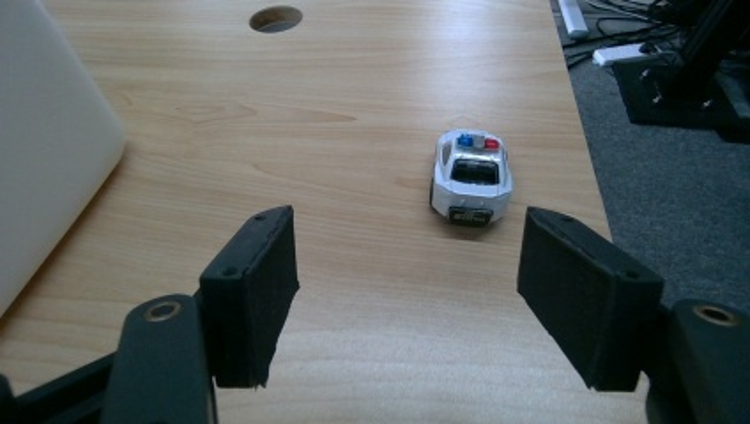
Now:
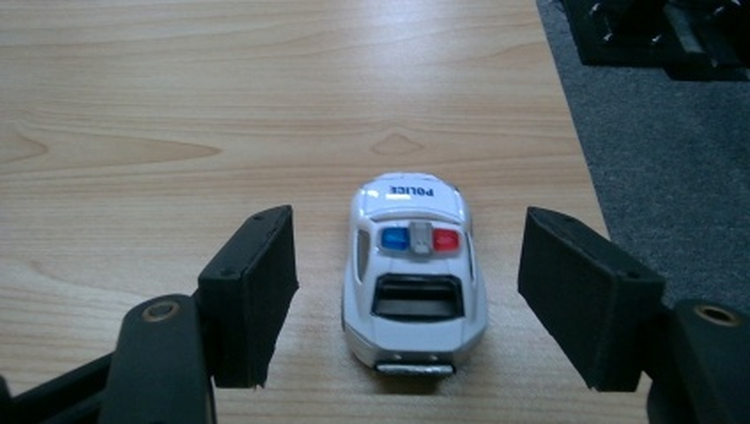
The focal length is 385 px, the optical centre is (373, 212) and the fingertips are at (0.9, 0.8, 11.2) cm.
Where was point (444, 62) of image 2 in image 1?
[495, 79]
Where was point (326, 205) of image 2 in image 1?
[419, 150]
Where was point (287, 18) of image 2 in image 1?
[395, 50]
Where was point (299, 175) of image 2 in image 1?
[403, 133]
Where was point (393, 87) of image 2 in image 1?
[461, 91]
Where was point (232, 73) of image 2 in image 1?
[361, 79]
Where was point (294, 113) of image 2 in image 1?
[399, 102]
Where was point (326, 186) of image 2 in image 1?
[419, 140]
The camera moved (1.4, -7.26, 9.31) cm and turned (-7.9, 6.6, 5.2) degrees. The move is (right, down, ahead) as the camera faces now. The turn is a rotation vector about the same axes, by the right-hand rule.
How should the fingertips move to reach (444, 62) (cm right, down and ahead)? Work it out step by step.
Match in image 1: (495, 79)
Lens distortion: small
Corrected for the turn = (495, 79) rotated by (7.9, -6.6, -5.2) degrees = (438, 12)
Disparity in y = 12 - 62 = -50 px
Pixels from centre = 12 - 212 = -200 px
Depth = (focal length * move down - pixels from centre * move ahead) / disparity = (385 * (-7.26) - (-200) * 9.31) / (-50) = (-2795.1 - (-1862)) / (-50) = -933.1 / (-50) = 18.7 cm
Right of the camera = (x - centre x) * depth / focal length = (444 - 373) * 18.7 / 385 = 3.4 cm
Down from the camera = (y - centre y) * depth / focal length = (62 - 212) * 18.7 / 385 = -7.3 cm
Offset = (right, down, depth) - fingertips = (3.4, -7.3, 18.7) - (0.9, 0.8, 11.2) = (2.5, -8.1, 7.5) cm
Between the fingers? no
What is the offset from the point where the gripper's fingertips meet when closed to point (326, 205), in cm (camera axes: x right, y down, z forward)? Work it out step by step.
Match in image 1: (419, 150)
Lens distortion: small
Corrected for the turn = (419, 150) rotated by (7.9, -6.6, -5.2) degrees = (367, 92)
Disparity in y = 92 - 205 = -113 px
Pixels from centre = 92 - 212 = -120 px
Depth = (focal length * move down - pixels from centre * move ahead) / disparity = (385 * (-7.26) - (-120) * 9.31) / (-113) = (-2795.1 - (-1117.2)) / (-113) = -1677.9 / (-113) = 14.8 cm
Right of the camera = (x - centre x) * depth / focal length = (326 - 373) * 14.8 / 385 = -1.8 cm
Down from the camera = (y - centre y) * depth / focal length = (205 - 212) * 14.8 / 385 = -0.3 cm
Offset = (right, down, depth) - fingertips = (-1.8, -0.3, 14.8) - (0.9, 0.8, 11.2) = (-2.7, -1.1, 3.6) cm
Between the fingers? no
